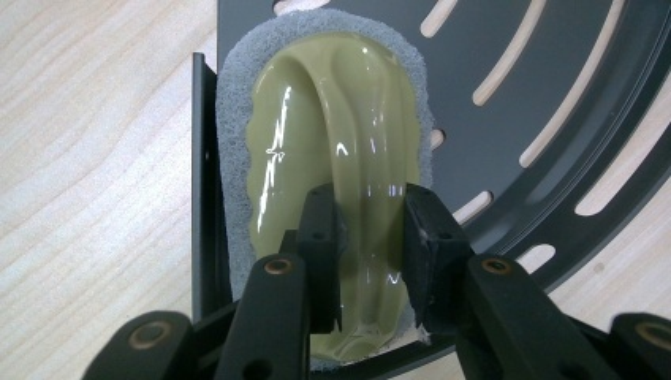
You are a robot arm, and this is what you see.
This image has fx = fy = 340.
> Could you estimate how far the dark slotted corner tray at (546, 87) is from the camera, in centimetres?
I'd say 16.9 centimetres.
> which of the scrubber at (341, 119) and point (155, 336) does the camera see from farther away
That's the scrubber at (341, 119).
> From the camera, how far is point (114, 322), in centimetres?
15.2 centimetres from the camera.
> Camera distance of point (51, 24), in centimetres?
I'd estimate 13.2 centimetres.
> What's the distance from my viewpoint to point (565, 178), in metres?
Around 0.176 metres.
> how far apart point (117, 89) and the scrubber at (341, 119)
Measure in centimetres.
10.5 centimetres
